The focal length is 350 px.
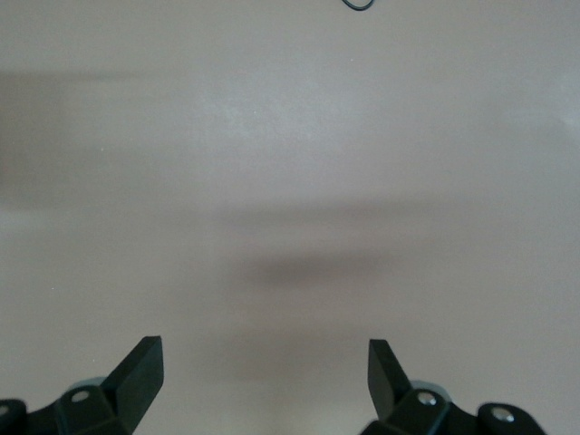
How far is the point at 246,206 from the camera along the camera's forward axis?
54.4cm

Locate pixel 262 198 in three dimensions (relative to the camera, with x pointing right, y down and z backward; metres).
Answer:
(-0.046, -0.032, -0.542)

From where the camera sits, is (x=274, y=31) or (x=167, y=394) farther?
(x=167, y=394)

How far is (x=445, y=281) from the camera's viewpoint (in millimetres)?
563

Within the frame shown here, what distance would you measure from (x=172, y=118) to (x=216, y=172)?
0.102 m

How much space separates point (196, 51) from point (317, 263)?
366mm

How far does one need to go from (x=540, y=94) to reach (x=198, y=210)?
54.2cm

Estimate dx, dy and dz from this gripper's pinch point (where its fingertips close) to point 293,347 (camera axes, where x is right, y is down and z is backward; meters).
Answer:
(0.012, 0.155, -0.419)

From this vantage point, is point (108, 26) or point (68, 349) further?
point (68, 349)

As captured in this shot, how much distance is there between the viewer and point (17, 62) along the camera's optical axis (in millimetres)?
510

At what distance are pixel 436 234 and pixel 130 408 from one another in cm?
51.6

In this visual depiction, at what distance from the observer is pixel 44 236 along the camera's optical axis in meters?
0.554

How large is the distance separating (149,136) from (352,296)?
403mm

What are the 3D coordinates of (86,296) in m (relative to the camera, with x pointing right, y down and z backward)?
(-0.337, 0.128, -0.570)

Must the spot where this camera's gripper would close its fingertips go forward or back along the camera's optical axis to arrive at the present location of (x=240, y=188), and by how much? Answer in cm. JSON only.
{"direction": "forward", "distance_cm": 37.6}

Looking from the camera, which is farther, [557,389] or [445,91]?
[557,389]

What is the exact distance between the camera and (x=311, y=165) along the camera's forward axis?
0.534 meters

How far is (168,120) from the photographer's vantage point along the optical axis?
524 millimetres

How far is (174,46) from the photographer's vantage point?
0.506m

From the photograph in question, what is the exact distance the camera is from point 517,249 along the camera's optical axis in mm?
554

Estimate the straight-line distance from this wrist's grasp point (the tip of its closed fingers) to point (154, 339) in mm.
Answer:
51

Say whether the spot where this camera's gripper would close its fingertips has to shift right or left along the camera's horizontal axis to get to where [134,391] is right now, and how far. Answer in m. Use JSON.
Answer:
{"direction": "left", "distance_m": 0.045}

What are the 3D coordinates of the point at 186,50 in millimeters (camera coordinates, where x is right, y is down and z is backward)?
(-154, -245, -507)

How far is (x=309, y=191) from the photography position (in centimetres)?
54.0

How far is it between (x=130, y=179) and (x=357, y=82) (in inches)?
14.73
